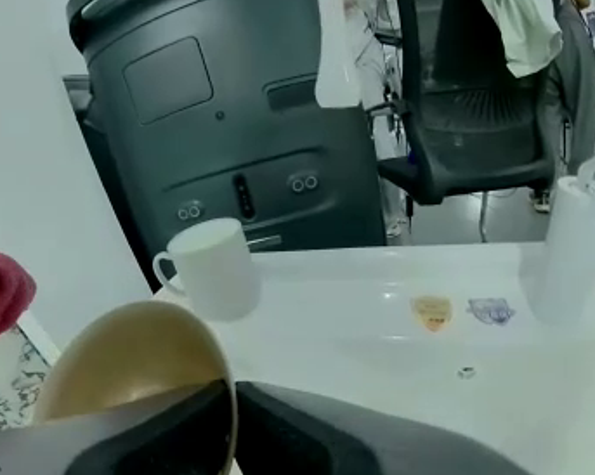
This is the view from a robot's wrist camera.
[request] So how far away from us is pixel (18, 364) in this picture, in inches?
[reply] around 15.4 inches
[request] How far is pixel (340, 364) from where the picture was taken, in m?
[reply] around 0.225 metres
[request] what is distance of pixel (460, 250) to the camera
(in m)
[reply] around 0.286 metres
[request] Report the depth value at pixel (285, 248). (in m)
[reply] around 0.554 metres
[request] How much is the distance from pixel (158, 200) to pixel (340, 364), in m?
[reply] around 0.467 metres
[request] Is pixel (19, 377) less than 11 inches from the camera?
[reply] no
